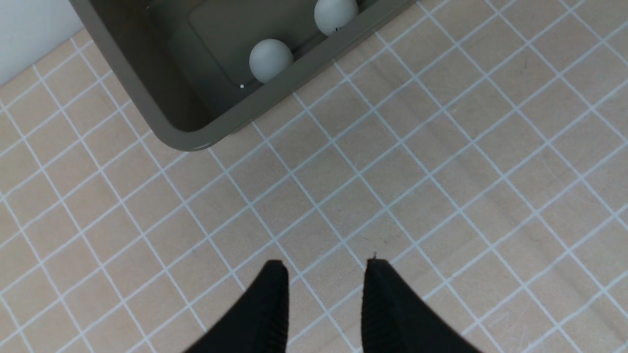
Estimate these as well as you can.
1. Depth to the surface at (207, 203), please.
41.1 cm.
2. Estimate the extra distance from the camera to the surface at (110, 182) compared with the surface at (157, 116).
9.4 cm.
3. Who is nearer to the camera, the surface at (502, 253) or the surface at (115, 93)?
The surface at (502, 253).
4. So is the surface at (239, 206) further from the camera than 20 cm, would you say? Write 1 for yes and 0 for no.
1
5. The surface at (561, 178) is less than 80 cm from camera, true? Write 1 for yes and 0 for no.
1
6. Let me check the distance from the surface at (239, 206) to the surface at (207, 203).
3.1 cm.
